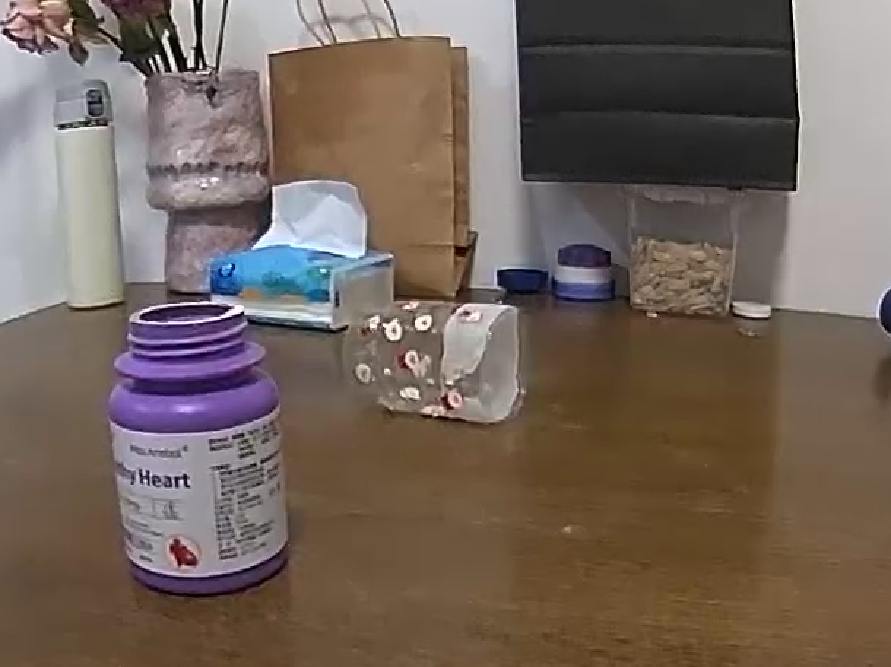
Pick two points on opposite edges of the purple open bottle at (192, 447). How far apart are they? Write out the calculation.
Physical size ≈ 6.1 cm
Opposite edges: (111, 454), (282, 440)
Size in pixels = √((282 − 111)² + (454 − 440)²) = 172 px
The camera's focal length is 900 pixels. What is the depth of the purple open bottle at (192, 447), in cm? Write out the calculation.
Depth = focal length × physical size ÷ size in pixels = 900 × 6.1 ÷ 172 = 31.9 cm
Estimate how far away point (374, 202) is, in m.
0.874
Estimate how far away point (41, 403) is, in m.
0.566
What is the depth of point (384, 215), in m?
0.874
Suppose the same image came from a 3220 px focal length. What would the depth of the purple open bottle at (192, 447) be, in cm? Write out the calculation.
Depth = focal length × physical size ÷ size in pixels = 3220 × 6.1 ÷ 172 = 114.2 cm
